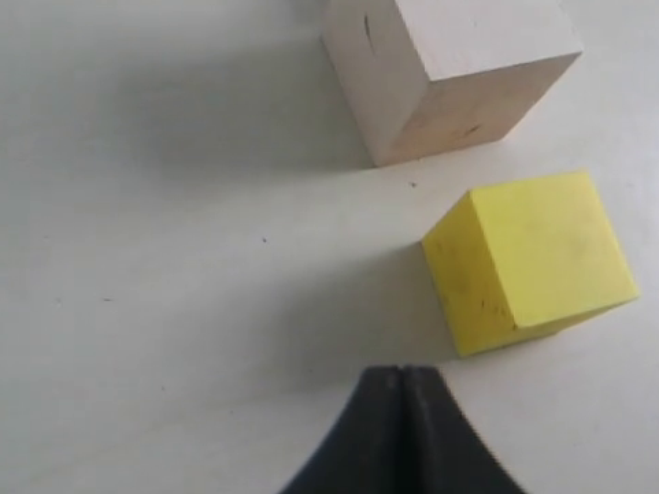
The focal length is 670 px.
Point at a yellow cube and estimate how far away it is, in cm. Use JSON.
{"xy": [526, 260], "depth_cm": 26.8}
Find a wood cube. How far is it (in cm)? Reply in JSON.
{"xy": [450, 34], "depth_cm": 27.3}
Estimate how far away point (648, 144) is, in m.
0.39
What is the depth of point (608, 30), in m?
0.42
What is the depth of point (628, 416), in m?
0.33
